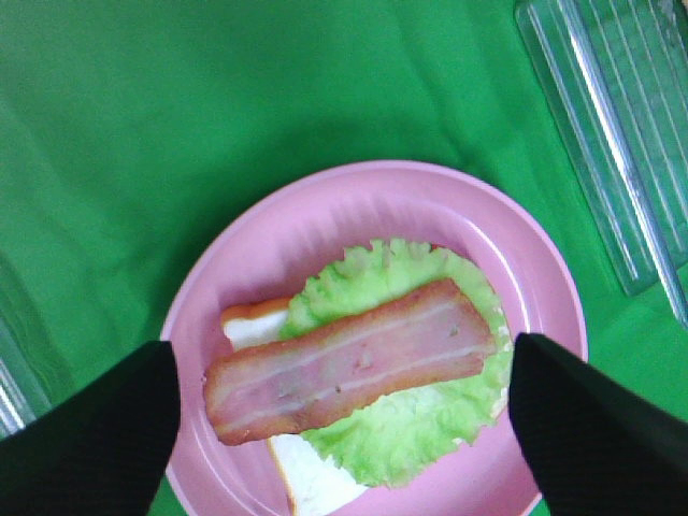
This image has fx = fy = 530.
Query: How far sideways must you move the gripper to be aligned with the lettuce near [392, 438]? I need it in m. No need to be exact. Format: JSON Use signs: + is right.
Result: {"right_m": 0.03}
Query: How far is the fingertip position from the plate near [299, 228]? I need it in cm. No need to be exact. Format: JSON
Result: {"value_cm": 14}
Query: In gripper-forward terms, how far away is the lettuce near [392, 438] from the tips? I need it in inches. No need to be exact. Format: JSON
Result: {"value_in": 4}
